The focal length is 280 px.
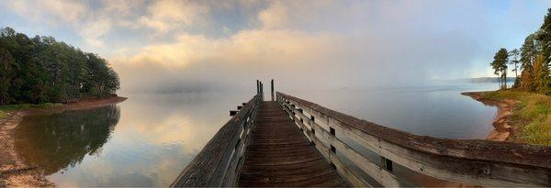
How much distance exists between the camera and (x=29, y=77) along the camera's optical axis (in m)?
48.7

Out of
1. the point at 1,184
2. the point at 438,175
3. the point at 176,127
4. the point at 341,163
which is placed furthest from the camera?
the point at 176,127

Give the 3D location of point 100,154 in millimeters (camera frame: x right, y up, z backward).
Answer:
(-11365, -3937, -18031)

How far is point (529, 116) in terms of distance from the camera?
72.6 ft

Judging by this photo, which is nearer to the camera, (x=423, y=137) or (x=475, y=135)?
(x=423, y=137)

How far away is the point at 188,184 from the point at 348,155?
8.38ft

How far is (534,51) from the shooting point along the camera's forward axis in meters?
57.9

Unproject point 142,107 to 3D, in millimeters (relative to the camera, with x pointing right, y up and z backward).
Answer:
(-30747, -3192, -64312)

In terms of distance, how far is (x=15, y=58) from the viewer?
47.3m

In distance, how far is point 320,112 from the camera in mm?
5664

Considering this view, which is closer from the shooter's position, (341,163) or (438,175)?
(438,175)

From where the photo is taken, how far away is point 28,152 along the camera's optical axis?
18.0m

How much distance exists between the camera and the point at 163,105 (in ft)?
256

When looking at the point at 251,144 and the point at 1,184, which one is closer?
the point at 251,144

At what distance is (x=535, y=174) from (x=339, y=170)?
314 centimetres

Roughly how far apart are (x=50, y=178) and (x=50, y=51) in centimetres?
5641

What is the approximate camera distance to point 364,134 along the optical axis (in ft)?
10.9

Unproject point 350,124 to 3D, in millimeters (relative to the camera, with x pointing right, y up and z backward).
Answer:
(1007, -408, -3734)

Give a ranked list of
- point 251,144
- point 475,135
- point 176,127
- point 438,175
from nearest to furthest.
point 438,175, point 251,144, point 475,135, point 176,127

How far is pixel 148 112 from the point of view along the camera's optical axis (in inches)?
2013

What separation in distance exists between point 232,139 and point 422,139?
7.33ft

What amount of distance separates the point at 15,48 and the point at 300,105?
59.8 m

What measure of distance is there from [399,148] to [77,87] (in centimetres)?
8180
